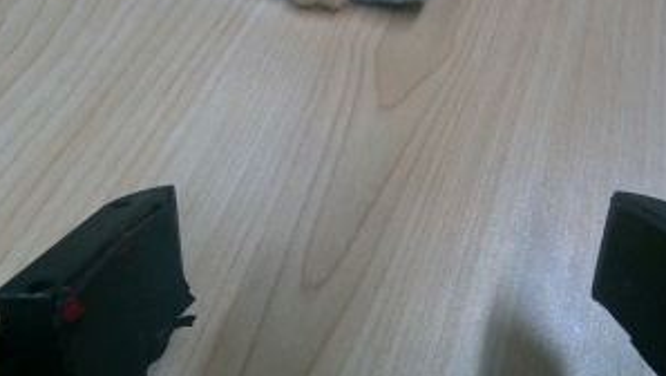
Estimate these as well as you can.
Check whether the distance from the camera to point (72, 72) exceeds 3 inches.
Yes.
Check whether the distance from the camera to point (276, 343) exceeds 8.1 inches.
No.
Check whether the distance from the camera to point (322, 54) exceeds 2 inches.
Yes.
